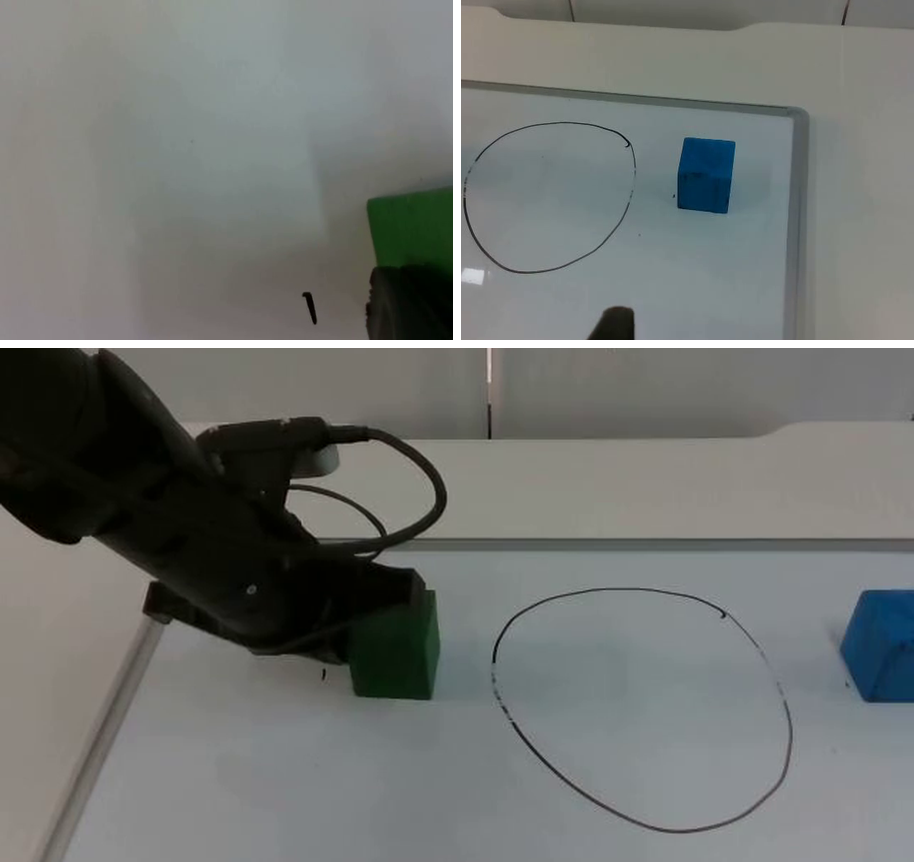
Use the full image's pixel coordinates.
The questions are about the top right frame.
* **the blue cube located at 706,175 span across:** 5 centimeters.
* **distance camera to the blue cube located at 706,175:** 44 centimeters.
